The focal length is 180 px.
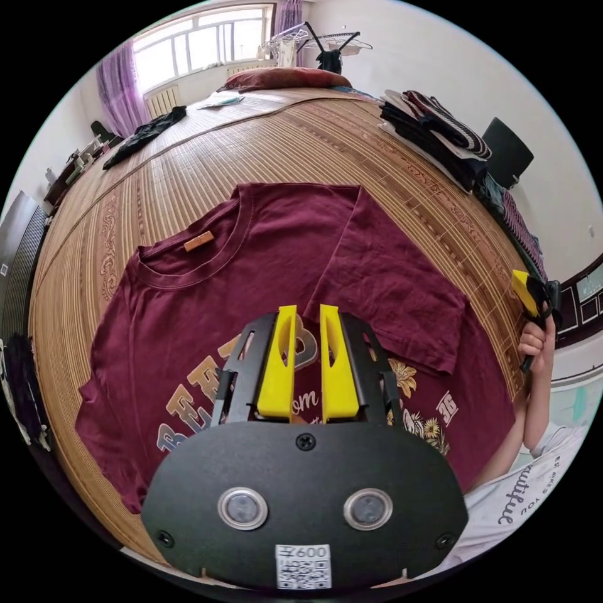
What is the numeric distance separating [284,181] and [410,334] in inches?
13.45

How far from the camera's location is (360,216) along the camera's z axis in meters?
0.266

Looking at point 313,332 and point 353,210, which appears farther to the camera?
point 353,210

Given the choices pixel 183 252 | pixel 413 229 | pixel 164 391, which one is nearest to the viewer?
pixel 164 391

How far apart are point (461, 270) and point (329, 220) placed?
28.7 centimetres

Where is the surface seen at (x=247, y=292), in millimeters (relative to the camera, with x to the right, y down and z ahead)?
(-74, -18, 223)

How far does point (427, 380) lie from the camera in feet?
0.684

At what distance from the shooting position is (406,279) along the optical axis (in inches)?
9.61

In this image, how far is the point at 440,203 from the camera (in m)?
0.285

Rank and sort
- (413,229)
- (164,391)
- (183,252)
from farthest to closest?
(413,229) > (183,252) > (164,391)

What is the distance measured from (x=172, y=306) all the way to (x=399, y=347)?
31.3 cm

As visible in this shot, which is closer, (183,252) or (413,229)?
(183,252)

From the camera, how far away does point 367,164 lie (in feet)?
1.056

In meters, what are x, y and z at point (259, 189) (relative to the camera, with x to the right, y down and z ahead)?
(-0.075, -0.197, 0.255)

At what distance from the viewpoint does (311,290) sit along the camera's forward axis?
0.756 ft

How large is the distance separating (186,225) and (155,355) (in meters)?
0.214

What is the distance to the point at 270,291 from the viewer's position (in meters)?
0.227

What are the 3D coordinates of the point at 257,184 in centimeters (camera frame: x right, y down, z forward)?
(-7.9, -20.6, 25.3)

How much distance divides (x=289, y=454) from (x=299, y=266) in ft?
0.721

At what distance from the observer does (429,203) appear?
0.290 m

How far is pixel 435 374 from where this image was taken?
211mm

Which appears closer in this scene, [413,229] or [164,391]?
[164,391]

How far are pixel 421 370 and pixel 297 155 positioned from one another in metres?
0.485
